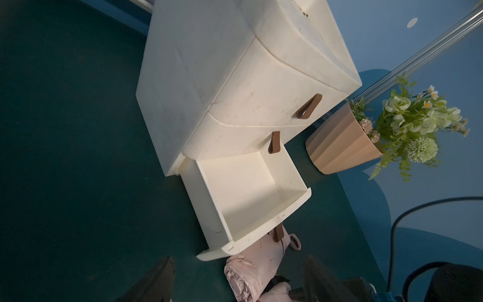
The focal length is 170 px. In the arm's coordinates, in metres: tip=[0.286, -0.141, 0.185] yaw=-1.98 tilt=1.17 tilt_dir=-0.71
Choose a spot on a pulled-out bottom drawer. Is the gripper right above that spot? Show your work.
Pulled-out bottom drawer: at (247, 191)
Where the gripper would land: (159, 273)
Error right in the image ≈ 0.134 m
Error up in the image ≈ 0.136 m
Image right, in the arm's axes = (cos(yaw), sin(yaw)) = (cos(-1.98), sin(-1.98)) = (-0.398, -0.917)
Image up, in the arm's axes = (-sin(yaw), cos(yaw)) = (0.917, -0.398)
Move = error right · image right + error up · image up = 0.134 · (-0.398, -0.917) + 0.136 · (0.917, -0.398) = (0.071, -0.177) m
Target = tip + move = (0.286, -0.141) + (0.071, -0.177) = (0.357, -0.318) m
Length of the move = √(0.071² + (-0.177)²) = 0.191 m
Lined up (within 0.02 m)? 0.191 ≥ 0.02, so no
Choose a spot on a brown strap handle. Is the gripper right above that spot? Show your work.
Brown strap handle: at (306, 110)
Where the gripper would land: (159, 273)
Error right in the image ≈ 0.100 m
Error up in the image ≈ 0.169 m
Image right, in the arm's axes = (cos(yaw), sin(yaw)) = (cos(-1.98), sin(-1.98)) = (-0.398, -0.917)
Image up, in the arm's axes = (-sin(yaw), cos(yaw)) = (0.917, -0.398)
Move = error right · image right + error up · image up = 0.100 · (-0.398, -0.917) + 0.169 · (0.917, -0.398) = (0.115, -0.159) m
Target = tip + move = (0.286, -0.141) + (0.115, -0.159) = (0.401, -0.300) m
Length of the move = √(0.115² + (-0.159)²) = 0.196 m
Lined up (within 0.02 m)? 0.196 ≥ 0.02, so no
